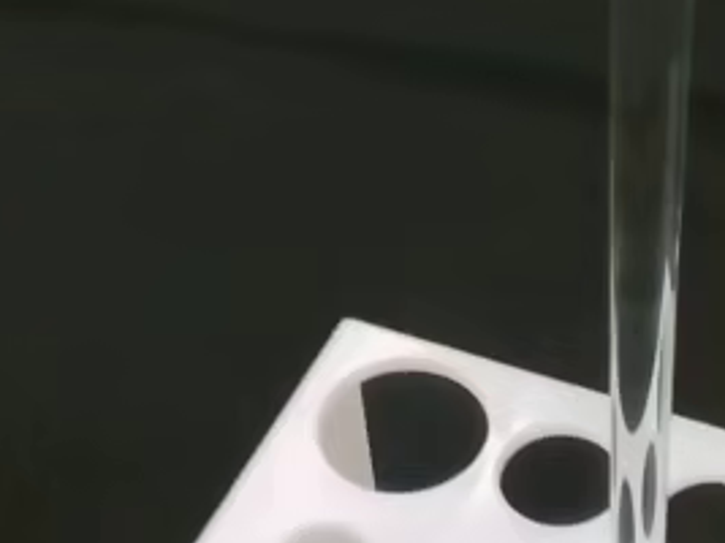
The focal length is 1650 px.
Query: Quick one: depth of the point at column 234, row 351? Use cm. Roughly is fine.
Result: approx. 44 centimeters
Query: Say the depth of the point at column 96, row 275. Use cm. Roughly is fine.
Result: approx. 46 centimeters
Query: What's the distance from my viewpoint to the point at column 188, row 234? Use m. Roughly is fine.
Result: approx. 0.47 meters
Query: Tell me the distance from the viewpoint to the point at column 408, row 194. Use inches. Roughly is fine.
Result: approx. 19 inches
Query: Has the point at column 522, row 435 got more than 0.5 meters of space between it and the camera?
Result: no
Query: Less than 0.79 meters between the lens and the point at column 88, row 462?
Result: yes
